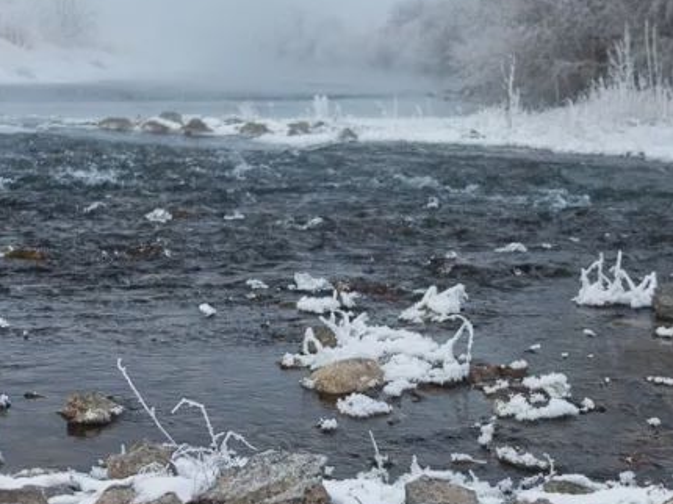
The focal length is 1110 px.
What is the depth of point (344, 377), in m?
5.375
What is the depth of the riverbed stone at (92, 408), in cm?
488.7
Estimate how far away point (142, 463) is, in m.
4.141
